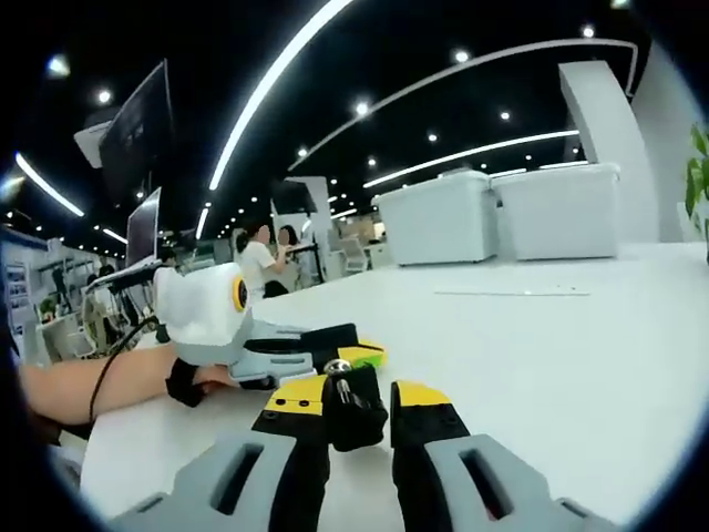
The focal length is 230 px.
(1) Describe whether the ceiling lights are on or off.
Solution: The ceiling lights are on.
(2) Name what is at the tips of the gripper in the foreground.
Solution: A small black object with shiny metal parts
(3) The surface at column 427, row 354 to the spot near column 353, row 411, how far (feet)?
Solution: 0.5 ft
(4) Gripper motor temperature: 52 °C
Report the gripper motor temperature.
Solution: The gripper motor temperature is 52 °C.
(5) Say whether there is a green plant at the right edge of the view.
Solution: Yes, there is.
